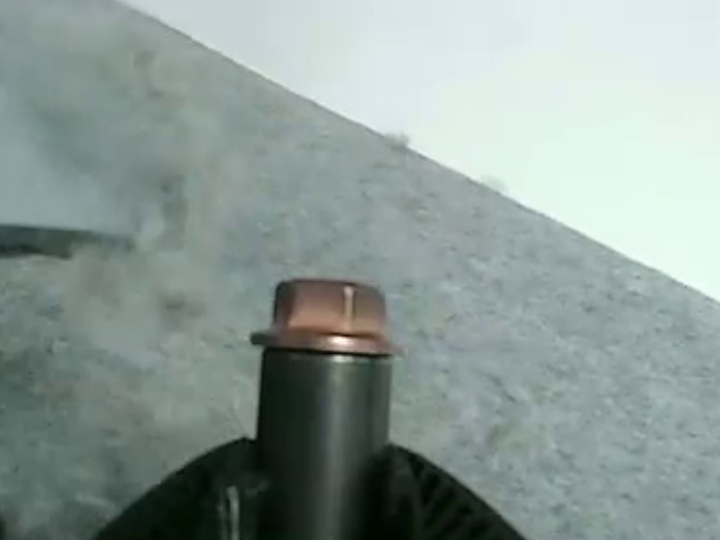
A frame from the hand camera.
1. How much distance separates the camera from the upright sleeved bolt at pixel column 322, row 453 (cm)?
11.9 centimetres.
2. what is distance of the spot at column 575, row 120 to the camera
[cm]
45.8 centimetres.
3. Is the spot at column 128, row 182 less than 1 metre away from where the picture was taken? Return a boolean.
True
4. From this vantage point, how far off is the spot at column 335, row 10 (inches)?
20.0 inches.
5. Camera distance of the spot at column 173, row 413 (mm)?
283 millimetres.
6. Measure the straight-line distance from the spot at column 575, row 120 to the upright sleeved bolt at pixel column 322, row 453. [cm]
37.4 centimetres.
